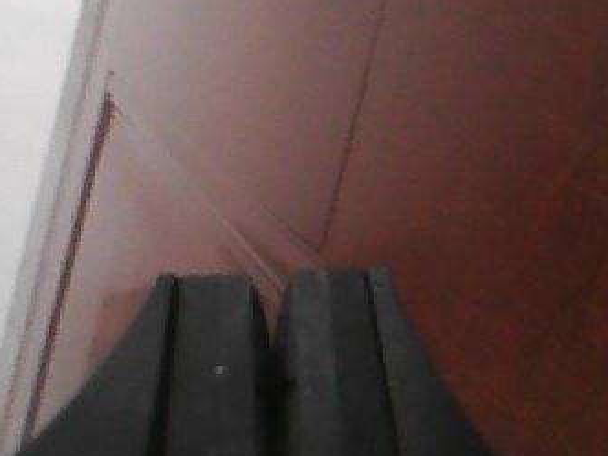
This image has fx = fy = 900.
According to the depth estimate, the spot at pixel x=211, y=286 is 10.9 centimetres from the camera.
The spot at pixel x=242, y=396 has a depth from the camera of 8.9 centimetres.
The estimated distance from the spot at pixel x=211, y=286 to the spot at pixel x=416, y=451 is 3.7 centimetres.
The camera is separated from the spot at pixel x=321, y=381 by 9.1 centimetres.
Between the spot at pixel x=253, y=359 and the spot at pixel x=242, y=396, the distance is 0.6 centimetres.
